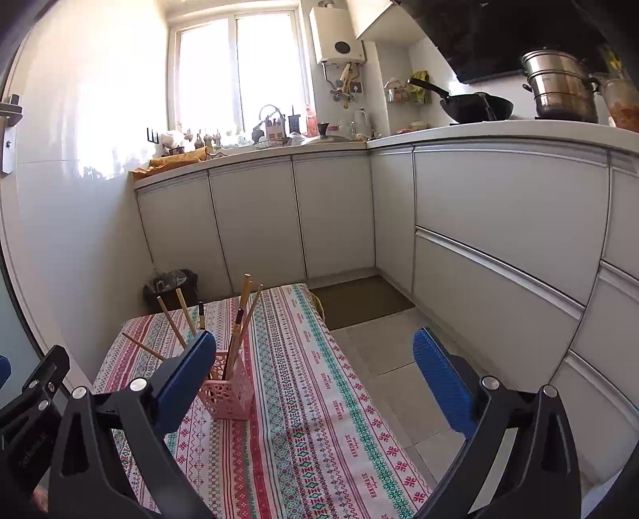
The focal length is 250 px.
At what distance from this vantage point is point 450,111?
738mm

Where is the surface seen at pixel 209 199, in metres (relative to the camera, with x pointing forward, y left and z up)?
(1.064, 0.502, 0.307)

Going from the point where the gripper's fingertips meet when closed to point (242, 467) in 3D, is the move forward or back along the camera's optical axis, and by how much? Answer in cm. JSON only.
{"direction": "forward", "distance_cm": 12.0}

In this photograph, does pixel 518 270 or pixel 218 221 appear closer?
pixel 518 270

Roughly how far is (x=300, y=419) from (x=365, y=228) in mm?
1105

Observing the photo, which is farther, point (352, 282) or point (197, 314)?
point (352, 282)

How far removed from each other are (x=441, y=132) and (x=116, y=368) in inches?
44.11

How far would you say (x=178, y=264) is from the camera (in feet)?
3.70

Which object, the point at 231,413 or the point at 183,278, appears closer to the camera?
the point at 231,413

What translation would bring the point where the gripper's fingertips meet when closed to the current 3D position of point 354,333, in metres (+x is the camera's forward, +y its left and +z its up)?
(0.872, -0.163, -0.255)

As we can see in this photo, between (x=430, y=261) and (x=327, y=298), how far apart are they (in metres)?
0.58

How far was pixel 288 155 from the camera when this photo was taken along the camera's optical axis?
108.3 cm

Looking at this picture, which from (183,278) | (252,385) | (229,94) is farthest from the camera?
(229,94)

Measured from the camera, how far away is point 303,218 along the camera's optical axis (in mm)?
1207

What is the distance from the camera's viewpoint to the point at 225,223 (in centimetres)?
112.2

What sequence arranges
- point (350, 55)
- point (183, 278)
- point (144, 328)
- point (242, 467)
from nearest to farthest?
point (242, 467) < point (144, 328) < point (183, 278) < point (350, 55)

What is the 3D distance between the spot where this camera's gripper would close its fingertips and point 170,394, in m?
0.08

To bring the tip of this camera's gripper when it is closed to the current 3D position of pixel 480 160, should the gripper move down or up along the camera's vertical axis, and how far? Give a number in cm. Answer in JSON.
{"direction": "up", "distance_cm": 32.1}

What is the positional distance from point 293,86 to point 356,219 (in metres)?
1.20

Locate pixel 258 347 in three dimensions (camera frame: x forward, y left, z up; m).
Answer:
(0.512, 0.124, -0.185)

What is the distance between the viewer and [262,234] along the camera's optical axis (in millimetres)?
1187

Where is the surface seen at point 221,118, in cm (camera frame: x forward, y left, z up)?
(148.7, 69.1, 107.2)

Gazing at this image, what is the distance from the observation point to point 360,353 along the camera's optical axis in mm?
883

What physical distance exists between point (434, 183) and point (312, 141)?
0.74 m

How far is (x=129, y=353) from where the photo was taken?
1.567 feet

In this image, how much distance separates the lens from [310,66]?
1351 mm

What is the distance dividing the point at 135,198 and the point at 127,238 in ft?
0.76
